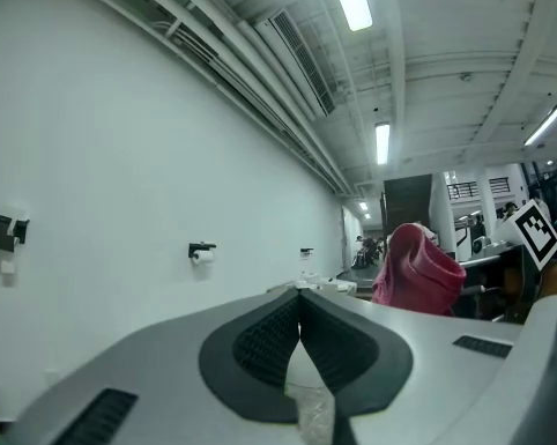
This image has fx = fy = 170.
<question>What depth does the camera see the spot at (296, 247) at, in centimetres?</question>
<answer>245.4cm</answer>
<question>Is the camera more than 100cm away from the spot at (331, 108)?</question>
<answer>yes</answer>
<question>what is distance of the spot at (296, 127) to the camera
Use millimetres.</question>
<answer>1959mm</answer>
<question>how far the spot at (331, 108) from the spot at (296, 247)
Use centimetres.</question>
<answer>189.2cm</answer>
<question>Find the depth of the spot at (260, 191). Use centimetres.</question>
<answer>189.0cm</answer>
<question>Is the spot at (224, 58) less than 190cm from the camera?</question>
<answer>yes</answer>
